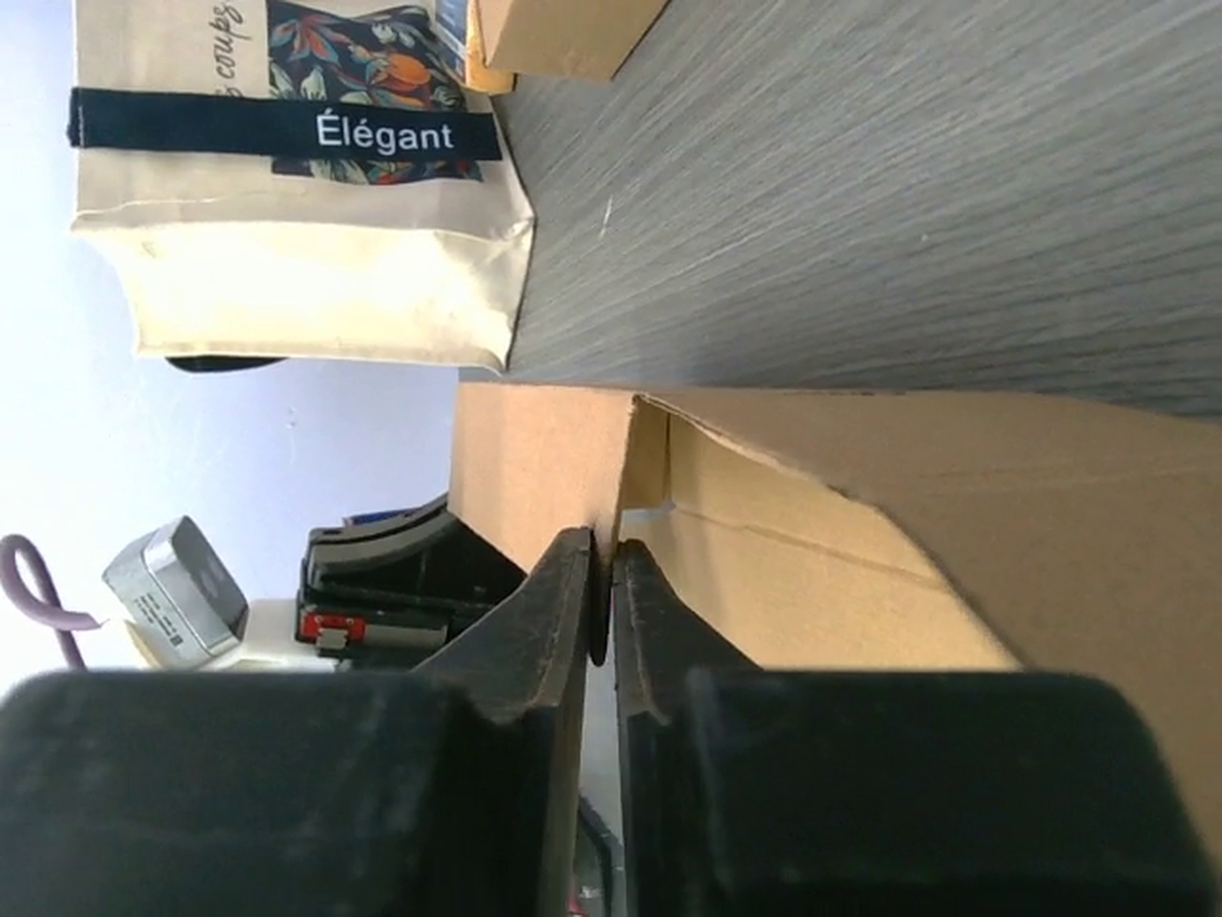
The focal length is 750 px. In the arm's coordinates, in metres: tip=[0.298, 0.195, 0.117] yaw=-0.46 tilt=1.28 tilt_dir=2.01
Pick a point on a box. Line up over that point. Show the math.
Box: at (531, 37)
Spot straight below the gripper: (983, 499)
Error right in the picture ≈ -0.203 m
Error up in the picture ≈ 0.153 m
Picture right, in the arm's axes = (cos(yaw), sin(yaw)) = (cos(-0.46), sin(-0.46)) = (0.896, -0.444)
Picture up, in the arm's axes = (-sin(yaw), cos(yaw)) = (0.444, 0.896)
Move = error right × picture right + error up × picture up = -0.203 × (0.896, -0.444) + 0.153 × (0.444, 0.896) = (-0.114, 0.227) m
Goal = tip + move = (0.298, 0.195) + (-0.114, 0.227) = (0.184, 0.422) m
Distance to move = √((-0.114)² + 0.227²) = 0.254 m
Lined up already (within 0.02 m)? 0.254 ≥ 0.02, so no
